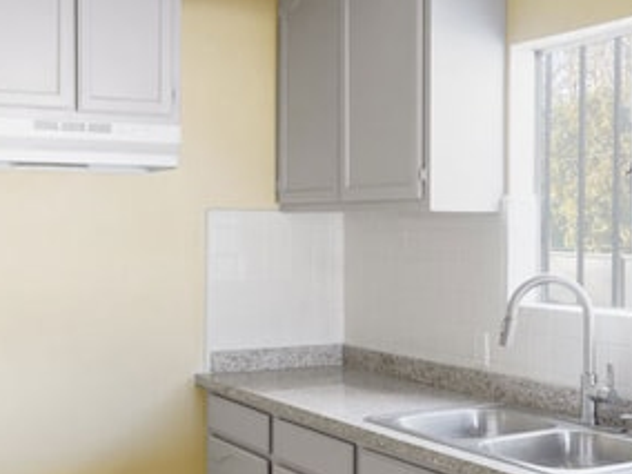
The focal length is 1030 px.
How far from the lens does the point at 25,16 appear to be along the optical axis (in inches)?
128

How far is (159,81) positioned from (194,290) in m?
0.84

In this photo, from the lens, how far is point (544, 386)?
10.2 feet

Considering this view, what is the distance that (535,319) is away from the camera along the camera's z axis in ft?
10.4

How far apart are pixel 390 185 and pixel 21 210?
1.28 meters

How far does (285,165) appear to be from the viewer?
13.0ft

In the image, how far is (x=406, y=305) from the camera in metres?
3.80

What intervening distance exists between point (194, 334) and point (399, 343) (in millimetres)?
770

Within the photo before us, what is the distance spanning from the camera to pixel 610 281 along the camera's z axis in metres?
3.05

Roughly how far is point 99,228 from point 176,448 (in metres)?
0.88

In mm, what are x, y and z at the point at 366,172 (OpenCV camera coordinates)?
(168, -217, 3439)

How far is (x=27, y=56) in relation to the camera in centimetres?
324

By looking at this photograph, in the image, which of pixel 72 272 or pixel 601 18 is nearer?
pixel 601 18

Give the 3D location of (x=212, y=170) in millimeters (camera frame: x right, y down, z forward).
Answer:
(-395, -255, 3923)

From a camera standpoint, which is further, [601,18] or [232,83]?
[232,83]

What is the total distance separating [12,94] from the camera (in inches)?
127

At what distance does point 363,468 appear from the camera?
2914mm

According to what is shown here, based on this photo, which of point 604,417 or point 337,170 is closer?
point 604,417

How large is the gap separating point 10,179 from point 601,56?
2.00 m

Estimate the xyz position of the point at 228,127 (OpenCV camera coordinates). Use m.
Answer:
(-0.34, -0.42, 3.95)

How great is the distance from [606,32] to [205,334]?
1839mm
